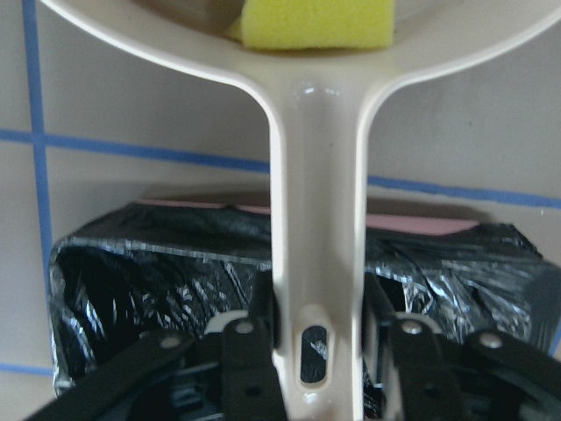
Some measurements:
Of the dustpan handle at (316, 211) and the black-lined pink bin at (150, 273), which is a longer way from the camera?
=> Of the dustpan handle at (316, 211) and the black-lined pink bin at (150, 273), the more remote from the camera is the black-lined pink bin.
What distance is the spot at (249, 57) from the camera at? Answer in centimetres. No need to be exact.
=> The depth at the spot at (249, 57) is 14 cm.
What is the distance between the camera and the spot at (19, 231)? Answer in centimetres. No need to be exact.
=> The spot at (19, 231) sits 32 cm from the camera.
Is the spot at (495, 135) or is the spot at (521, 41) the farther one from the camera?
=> Of the spot at (495, 135) and the spot at (521, 41), the one sitting further away is the spot at (495, 135).
